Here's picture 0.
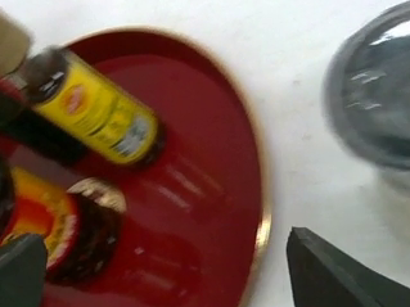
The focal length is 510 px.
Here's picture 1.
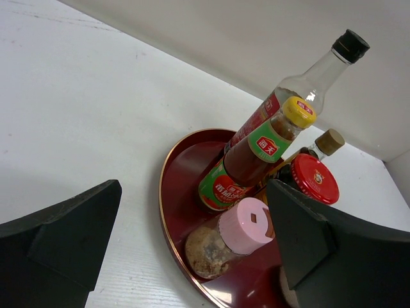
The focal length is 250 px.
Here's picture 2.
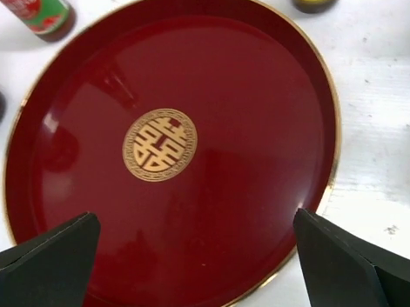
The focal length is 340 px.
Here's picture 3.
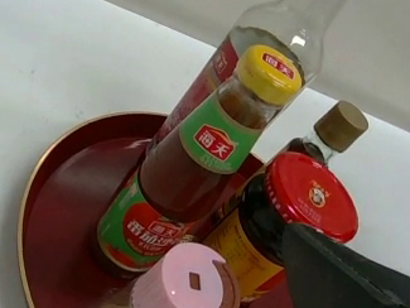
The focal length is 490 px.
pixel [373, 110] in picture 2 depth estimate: 26.8 centimeters.
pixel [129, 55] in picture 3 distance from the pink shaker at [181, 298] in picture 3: 35.9 centimeters.
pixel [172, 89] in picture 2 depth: 32.6 centimeters.
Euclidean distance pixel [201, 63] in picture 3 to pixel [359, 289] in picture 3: 53.5 centimeters.
